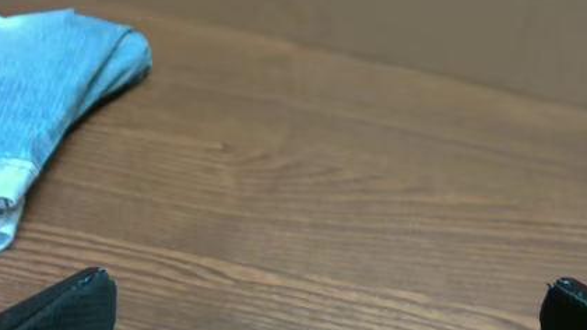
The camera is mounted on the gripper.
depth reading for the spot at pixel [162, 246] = 30.1cm
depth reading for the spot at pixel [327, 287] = 29.6cm
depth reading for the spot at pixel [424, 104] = 52.4cm
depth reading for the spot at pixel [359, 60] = 59.1cm
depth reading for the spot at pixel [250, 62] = 53.1cm
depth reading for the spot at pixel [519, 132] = 51.1cm
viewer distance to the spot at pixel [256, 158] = 38.8cm
